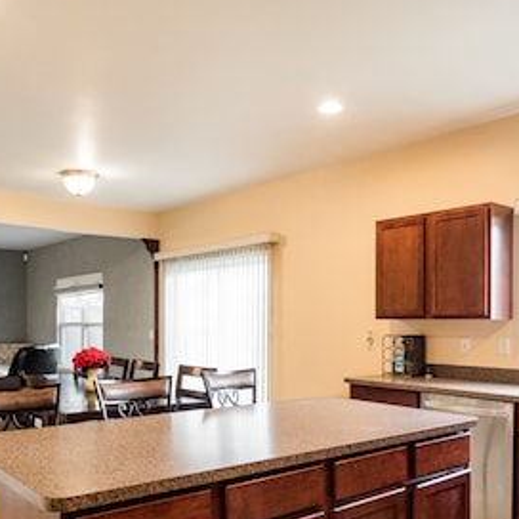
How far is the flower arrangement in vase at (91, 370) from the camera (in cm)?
441.0
